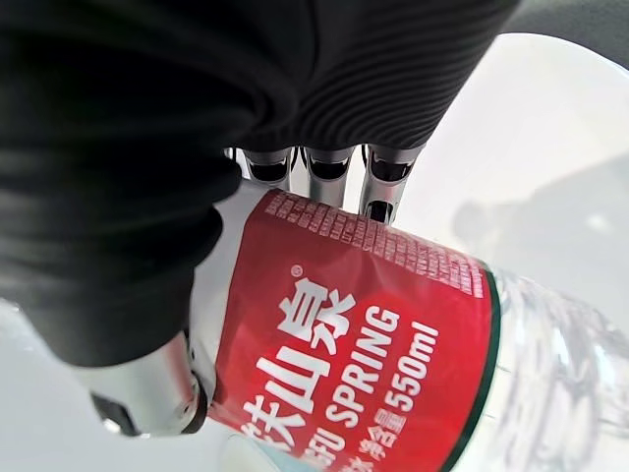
Straight-line distance, the red label at 355,335 to pixel 107,385: 60 millimeters.
The segment joining pixel 416,388 and pixel 547,375 has a length of 35 millimeters.
The red label at 355,335 appears at a camera distance of 80 millimeters.
A straight line from pixel 321,192 to pixel 402,278 would be 67 millimeters long.
The depth of pixel 338,216 is 98 millimeters.
From the lens, pixel 402,278 is about 86 millimeters away.
The distance between the lens and pixel 416,388 is 78 millimeters.
